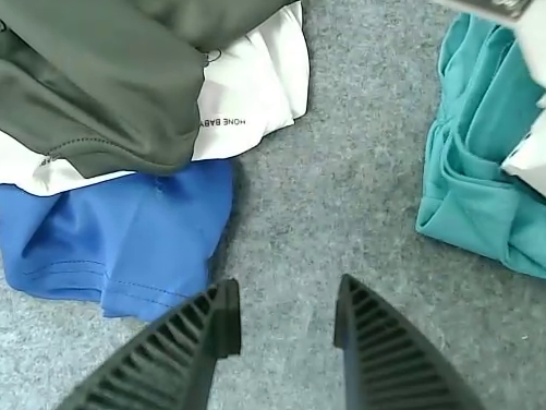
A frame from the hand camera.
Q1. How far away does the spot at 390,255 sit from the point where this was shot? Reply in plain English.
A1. The distance from the camera to the spot at 390,255 comes out to 28.4 cm.

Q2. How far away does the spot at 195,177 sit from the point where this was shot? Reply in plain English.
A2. The distance from the camera to the spot at 195,177 comes out to 27.0 cm.

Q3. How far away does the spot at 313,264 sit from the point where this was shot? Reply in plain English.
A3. The distance from the camera to the spot at 313,264 comes out to 28.6 cm.

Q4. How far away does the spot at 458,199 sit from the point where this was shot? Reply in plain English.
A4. The distance from the camera to the spot at 458,199 comes out to 26.4 cm.

